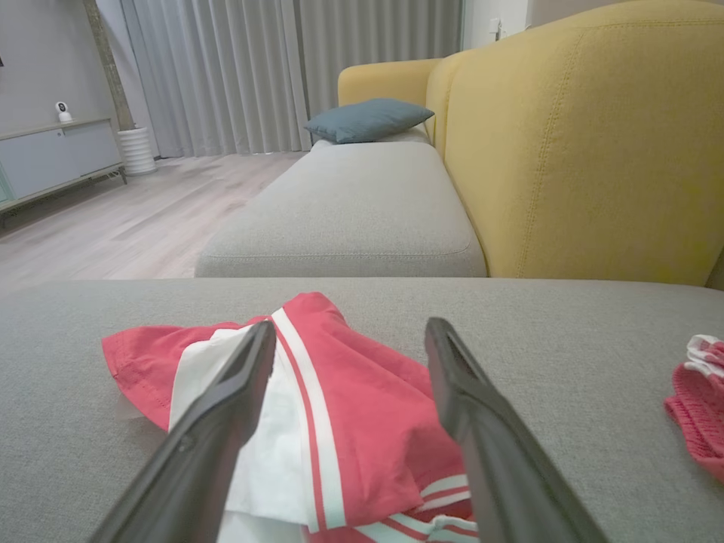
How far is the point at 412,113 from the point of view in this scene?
174.4cm

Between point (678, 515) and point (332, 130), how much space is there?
5.585ft

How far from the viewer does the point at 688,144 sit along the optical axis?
0.48 metres

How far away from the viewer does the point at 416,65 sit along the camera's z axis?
8.756 feet

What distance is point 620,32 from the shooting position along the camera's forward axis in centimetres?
46.2

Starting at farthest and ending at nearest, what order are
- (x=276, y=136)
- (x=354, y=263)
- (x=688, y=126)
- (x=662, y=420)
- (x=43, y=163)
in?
1. (x=276, y=136)
2. (x=43, y=163)
3. (x=354, y=263)
4. (x=688, y=126)
5. (x=662, y=420)

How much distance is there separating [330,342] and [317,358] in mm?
14

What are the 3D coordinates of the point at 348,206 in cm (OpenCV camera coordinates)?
(-2.8, -13.7, 79.7)

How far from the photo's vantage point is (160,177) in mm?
3072

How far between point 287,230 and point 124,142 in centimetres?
309.2

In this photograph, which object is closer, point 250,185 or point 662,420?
point 662,420

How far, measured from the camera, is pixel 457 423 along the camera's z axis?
3.18 inches

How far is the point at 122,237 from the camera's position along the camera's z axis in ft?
5.97

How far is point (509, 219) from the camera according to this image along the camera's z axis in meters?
0.61

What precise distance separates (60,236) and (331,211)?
1.91 m

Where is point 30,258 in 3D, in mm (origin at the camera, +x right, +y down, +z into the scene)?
(-1559, -67, 1651)

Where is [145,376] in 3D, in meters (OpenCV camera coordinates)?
(-0.162, 0.079, 0.265)

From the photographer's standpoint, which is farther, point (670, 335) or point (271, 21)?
point (271, 21)

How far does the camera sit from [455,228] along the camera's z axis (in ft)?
2.41

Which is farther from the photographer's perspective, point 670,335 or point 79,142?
point 79,142

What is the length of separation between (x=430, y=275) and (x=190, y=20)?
3913mm

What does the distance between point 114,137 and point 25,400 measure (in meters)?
3.19

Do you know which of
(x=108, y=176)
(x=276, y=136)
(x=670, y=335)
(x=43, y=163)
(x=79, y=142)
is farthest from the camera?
(x=276, y=136)
